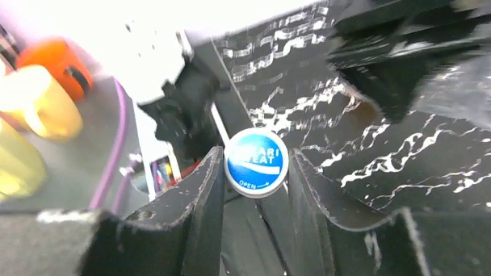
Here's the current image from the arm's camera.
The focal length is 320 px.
sideways move to the blue cap at [255, 152] ... left 1 mm
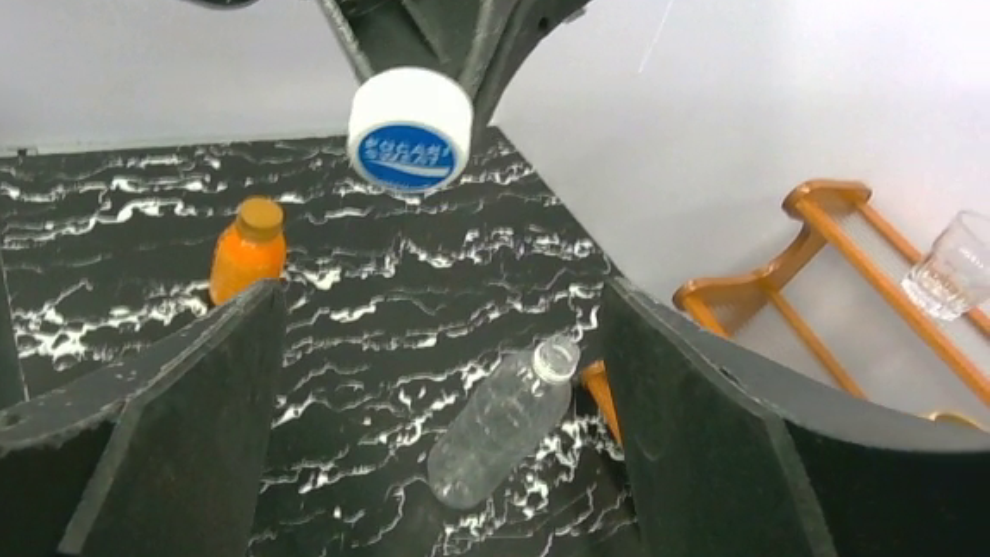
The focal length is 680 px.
sideways move to the small white round cap at [409, 138] ... left 7 mm
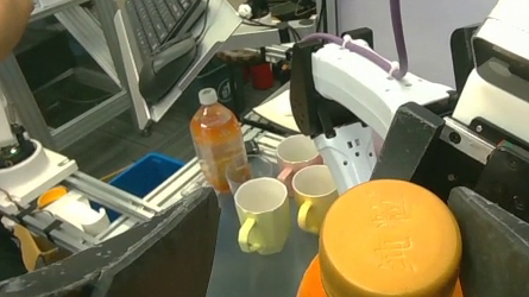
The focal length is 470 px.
sideways move to the smooth orange cap at [391, 238] ... right 17 mm
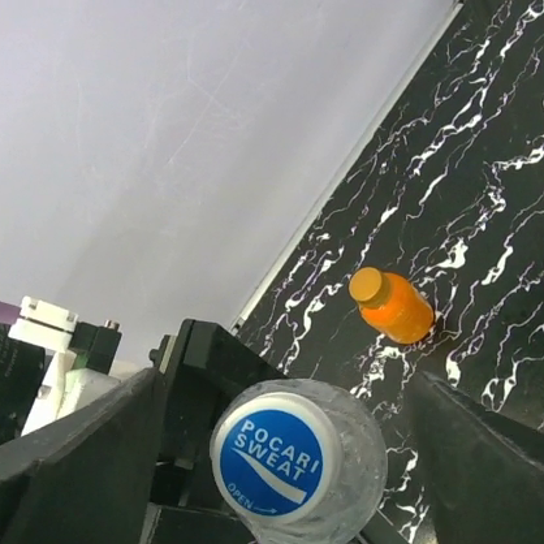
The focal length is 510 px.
sideways move to the orange-coloured bottle at [391, 303] ... right 112 mm
